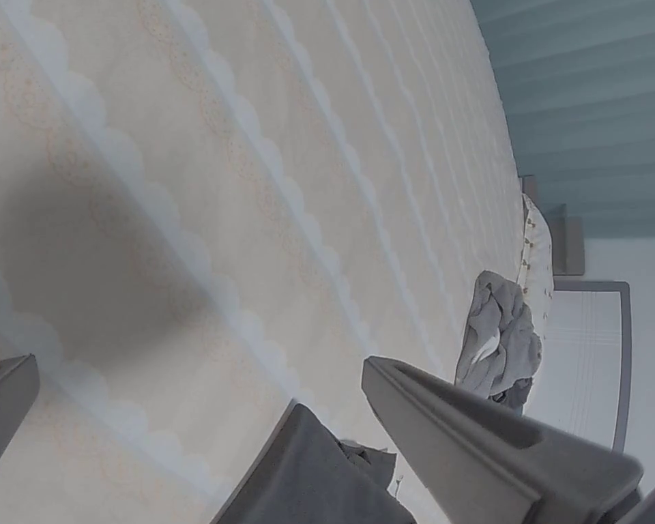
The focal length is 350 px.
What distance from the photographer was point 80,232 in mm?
113

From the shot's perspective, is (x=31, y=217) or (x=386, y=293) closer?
(x=31, y=217)

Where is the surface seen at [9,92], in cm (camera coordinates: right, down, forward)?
(-10.9, -5.9, 8.1)

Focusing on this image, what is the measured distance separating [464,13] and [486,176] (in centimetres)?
41.7

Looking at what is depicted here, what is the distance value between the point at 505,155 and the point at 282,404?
1051mm

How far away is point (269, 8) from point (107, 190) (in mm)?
162

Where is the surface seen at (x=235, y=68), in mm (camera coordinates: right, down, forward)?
(-45, -105, 171)

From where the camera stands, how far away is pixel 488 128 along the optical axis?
32.03 inches

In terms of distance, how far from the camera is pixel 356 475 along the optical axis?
30.1cm

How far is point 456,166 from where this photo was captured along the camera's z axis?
1.744ft

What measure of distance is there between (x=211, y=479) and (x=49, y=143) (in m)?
0.19

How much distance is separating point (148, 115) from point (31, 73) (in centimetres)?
5.4

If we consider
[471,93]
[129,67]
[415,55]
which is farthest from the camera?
[471,93]

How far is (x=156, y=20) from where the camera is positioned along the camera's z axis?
128 mm

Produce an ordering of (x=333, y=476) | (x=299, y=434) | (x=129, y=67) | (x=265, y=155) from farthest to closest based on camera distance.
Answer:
1. (x=333, y=476)
2. (x=299, y=434)
3. (x=265, y=155)
4. (x=129, y=67)

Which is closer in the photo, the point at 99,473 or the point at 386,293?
the point at 99,473

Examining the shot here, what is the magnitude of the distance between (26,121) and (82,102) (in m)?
0.03

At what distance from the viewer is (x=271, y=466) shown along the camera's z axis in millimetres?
210

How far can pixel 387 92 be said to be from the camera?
0.33 m

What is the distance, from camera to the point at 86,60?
0.339ft

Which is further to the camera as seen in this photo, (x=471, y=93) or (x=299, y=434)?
(x=471, y=93)

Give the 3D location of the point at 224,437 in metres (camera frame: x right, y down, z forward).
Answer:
(-0.051, 0.100, 0.187)

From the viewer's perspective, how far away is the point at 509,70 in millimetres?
1290
